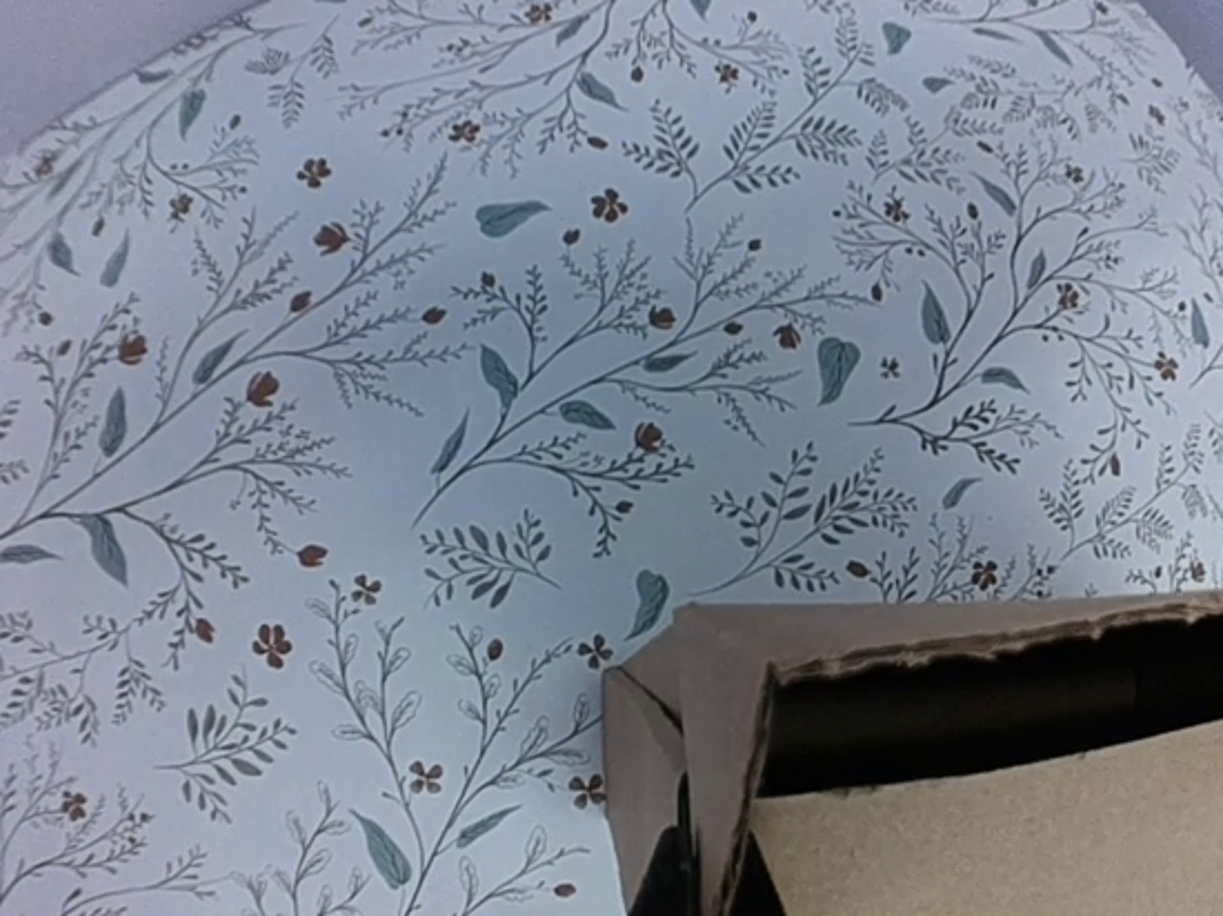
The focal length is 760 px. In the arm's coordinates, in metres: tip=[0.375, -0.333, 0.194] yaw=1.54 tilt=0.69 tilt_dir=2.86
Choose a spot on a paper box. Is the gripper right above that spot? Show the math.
Paper box: pixel (1006, 810)
Going straight down, the gripper lands at: (604, 723)
Offset right in the picture ~ 0.051 m
Offset up in the picture ~ 0.001 m
Picture right, in the arm's axes = (cos(yaw), sin(yaw)) = (cos(1.54), sin(1.54)) = (0.031, 1.000)
Picture up, in the arm's axes = (-sin(yaw), cos(yaw)) = (-1.000, 0.031)
Move = offset right * picture right + offset up * picture up = 0.051 * (0.031, 1.000) + 0.001 * (-1.000, 0.031) = (0.001, 0.051) m
Target = tip + move = (0.375, -0.333) + (0.001, 0.051) = (0.376, -0.282) m
Distance to move = sqrt(0.001**2 + 0.051**2) = 0.051 m
Lined up (within 0.02 m)? 0.051 >= 0.02, so no
